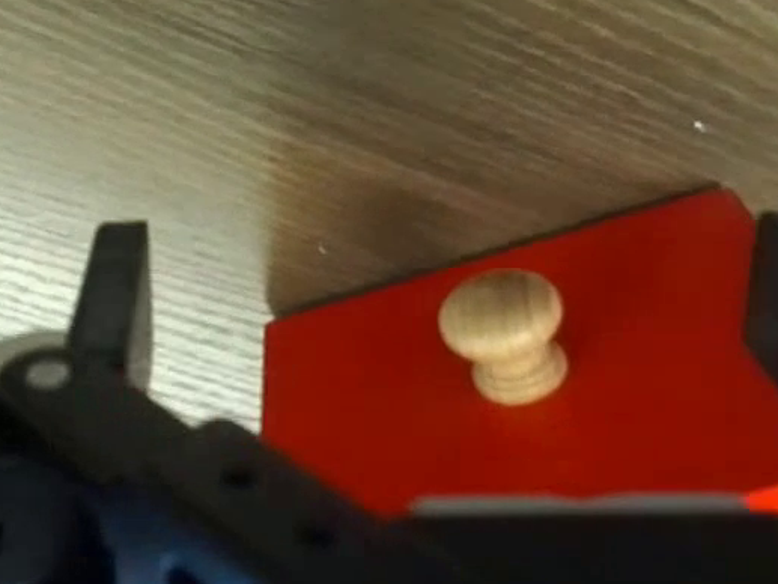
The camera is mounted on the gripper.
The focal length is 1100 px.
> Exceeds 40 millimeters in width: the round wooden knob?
No.
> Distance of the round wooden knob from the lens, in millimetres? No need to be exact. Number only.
216
